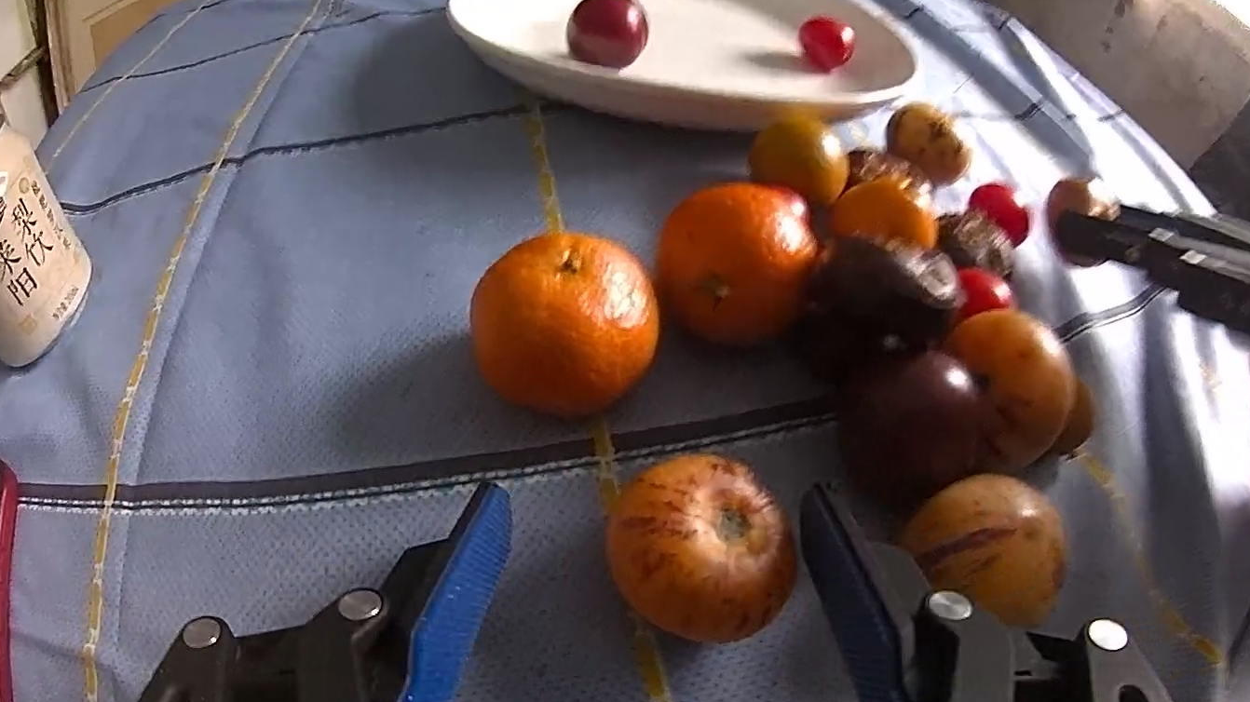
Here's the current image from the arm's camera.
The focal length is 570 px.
<question>Measured from the camera's view, what's the offset of the white oval plate seen at (722, 62) from the orange seen at (567, 306) in left/right, up/down and forward/back?</question>
<answer>Right 5.6 centimeters, up 14.6 centimeters, forward 15.5 centimeters</answer>
<question>is the orange seen at (567, 306) too wide for a gripper opening of 10 centimeters?</question>
<answer>No</answer>
